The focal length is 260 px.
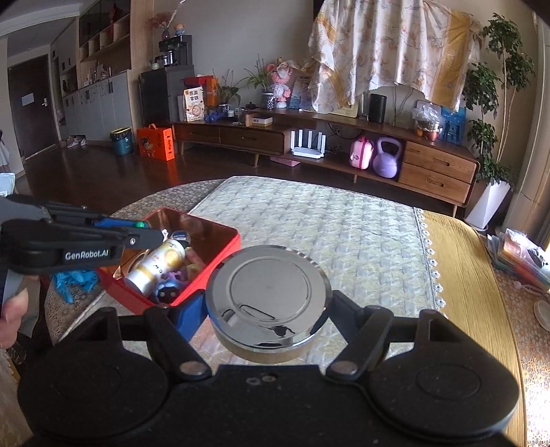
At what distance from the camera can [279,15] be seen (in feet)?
4.839

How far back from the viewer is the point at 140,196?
5.508 ft

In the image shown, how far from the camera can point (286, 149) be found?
6.024 ft

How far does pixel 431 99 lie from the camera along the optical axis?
128.7 centimetres

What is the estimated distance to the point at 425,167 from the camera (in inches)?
53.63

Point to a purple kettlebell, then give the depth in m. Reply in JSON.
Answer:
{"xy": [387, 160], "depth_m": 1.491}

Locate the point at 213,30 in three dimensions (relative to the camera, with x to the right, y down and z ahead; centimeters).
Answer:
(-51.9, -189.3, 177.8)

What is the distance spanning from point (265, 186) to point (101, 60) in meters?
3.894

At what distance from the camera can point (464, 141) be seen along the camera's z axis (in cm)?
134.6

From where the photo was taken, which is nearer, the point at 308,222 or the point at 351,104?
the point at 308,222

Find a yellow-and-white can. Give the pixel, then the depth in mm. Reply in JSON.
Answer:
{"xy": [156, 266], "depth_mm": 350}

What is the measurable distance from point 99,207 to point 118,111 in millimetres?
1626

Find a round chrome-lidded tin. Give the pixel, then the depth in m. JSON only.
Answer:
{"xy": [268, 289], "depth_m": 0.116}

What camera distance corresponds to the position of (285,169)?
78.65 inches

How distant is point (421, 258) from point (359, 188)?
1.371 metres

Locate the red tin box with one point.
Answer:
(223, 254)

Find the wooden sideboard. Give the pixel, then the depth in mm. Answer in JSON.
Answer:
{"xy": [437, 172], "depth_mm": 1336}

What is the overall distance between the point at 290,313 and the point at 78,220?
0.180 m

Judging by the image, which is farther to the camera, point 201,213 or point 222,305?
point 201,213

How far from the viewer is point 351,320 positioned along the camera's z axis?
3.86 inches

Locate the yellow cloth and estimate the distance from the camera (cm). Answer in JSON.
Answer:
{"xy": [468, 275], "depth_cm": 39.5}

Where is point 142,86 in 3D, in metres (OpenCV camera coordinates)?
(-1.312, -1.534, 2.081)

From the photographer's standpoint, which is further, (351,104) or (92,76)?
(92,76)
